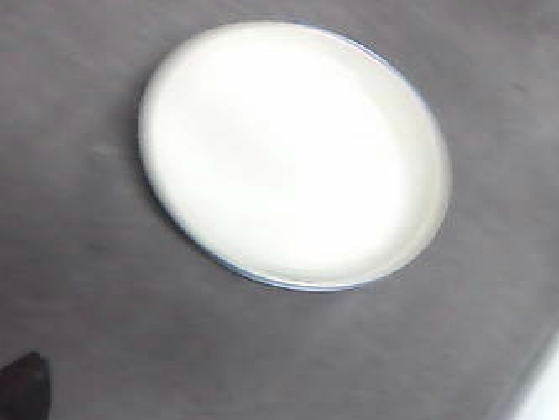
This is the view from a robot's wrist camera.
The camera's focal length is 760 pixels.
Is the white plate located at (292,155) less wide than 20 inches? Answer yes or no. Yes
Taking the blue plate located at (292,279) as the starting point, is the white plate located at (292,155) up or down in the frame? up
